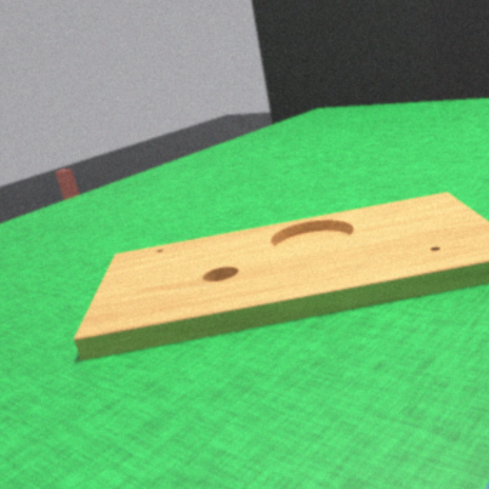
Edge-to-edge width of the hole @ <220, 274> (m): 0.018 m
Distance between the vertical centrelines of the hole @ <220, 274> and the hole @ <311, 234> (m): 0.059 m
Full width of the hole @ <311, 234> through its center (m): 0.044 m
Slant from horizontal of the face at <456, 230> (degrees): 0 deg
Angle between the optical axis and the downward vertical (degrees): 71 deg
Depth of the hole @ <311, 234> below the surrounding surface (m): 0.007 m
